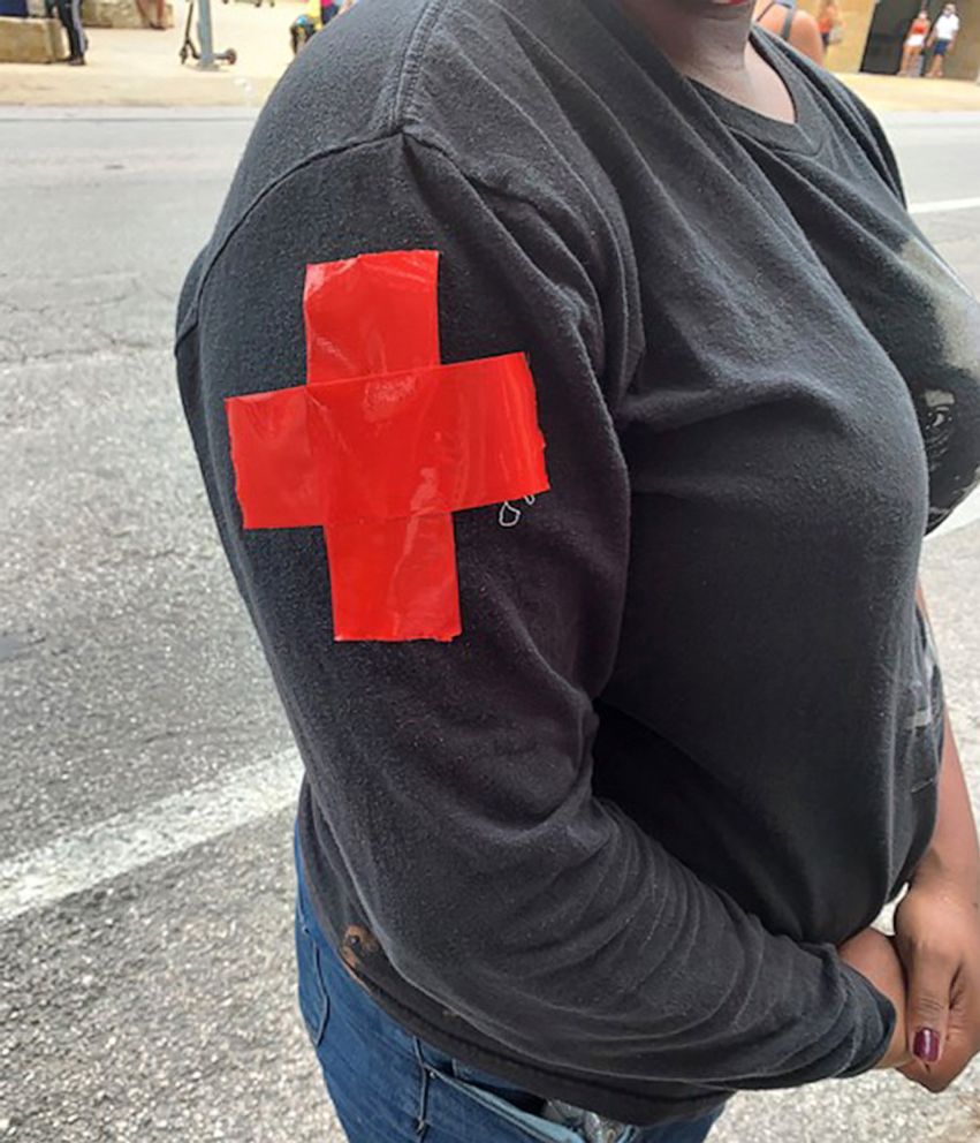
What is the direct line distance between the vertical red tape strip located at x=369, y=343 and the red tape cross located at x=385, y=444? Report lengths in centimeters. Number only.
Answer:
3.7
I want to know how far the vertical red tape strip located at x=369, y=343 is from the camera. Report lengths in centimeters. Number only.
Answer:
61.5
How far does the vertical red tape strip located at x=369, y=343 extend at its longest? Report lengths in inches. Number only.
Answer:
5.5
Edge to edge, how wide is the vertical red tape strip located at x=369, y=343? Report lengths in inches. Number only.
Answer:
1.9
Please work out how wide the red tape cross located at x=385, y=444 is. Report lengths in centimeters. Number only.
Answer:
11.4
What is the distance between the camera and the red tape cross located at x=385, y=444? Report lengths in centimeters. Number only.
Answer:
62.4
